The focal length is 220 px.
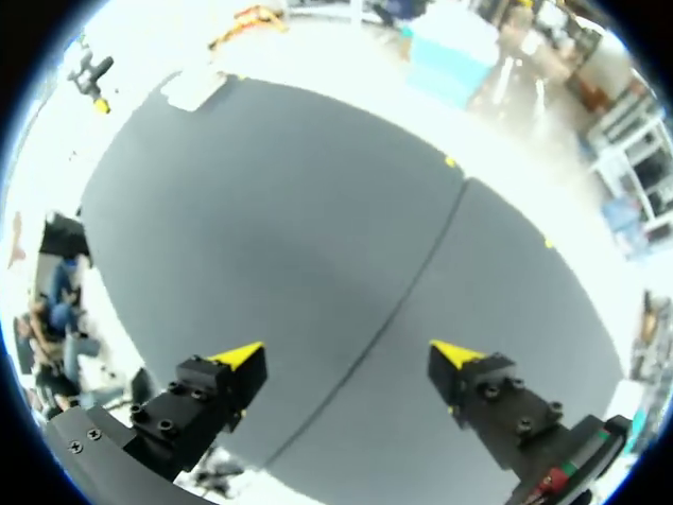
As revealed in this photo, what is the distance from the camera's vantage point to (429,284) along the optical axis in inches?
12.33

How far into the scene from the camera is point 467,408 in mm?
59

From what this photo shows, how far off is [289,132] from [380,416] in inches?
20.36

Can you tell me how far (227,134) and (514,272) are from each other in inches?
24.57

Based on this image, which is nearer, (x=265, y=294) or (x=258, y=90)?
(x=265, y=294)

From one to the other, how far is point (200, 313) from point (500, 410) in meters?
0.399

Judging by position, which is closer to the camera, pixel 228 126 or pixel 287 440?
pixel 287 440

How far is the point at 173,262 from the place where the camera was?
34.3cm

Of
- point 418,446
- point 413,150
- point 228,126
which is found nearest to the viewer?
point 418,446

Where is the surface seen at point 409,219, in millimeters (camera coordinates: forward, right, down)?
(336, 112, -53)

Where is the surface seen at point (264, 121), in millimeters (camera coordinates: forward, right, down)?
(396, -150, -272)

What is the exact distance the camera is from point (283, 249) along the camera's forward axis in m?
0.336

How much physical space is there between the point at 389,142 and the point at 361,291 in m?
0.267

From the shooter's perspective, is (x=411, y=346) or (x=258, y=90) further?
(x=258, y=90)

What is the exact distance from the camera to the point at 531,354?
27.2 cm

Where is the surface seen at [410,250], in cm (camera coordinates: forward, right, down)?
(32.6, 11.0, -0.3)

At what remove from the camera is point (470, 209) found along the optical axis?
0.335 meters

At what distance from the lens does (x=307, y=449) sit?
263 mm

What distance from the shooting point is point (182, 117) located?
1.424 feet

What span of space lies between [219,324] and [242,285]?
77 millimetres

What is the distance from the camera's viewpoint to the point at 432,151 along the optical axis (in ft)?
1.186

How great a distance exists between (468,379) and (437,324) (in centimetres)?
26.4

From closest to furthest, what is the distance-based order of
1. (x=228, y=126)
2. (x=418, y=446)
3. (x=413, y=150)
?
(x=418, y=446) < (x=413, y=150) < (x=228, y=126)
